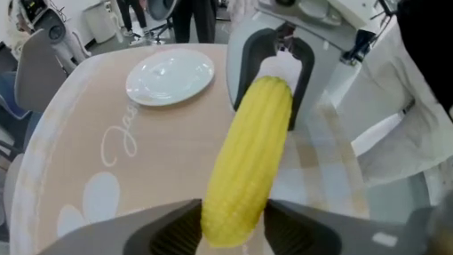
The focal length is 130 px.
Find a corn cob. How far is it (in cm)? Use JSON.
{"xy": [244, 171], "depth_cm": 10.4}
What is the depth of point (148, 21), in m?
2.032
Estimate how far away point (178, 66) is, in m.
0.223
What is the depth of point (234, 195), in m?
0.097
